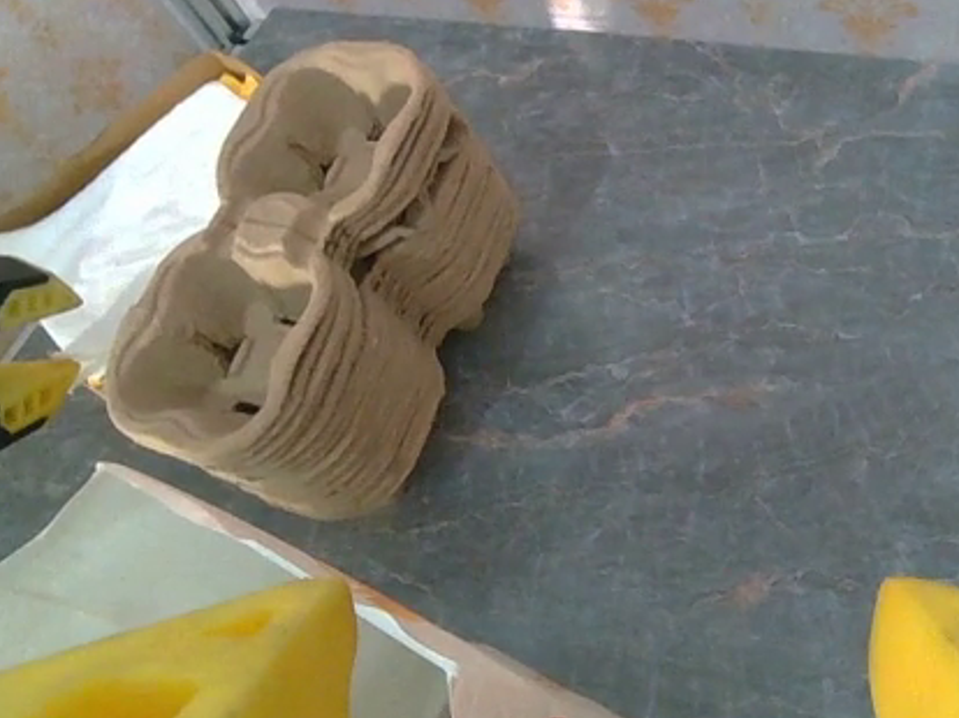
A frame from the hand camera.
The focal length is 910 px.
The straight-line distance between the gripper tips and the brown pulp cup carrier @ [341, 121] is 16.8 inches.
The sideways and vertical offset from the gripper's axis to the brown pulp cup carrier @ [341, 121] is 5.6 inches left and 2.4 inches down.
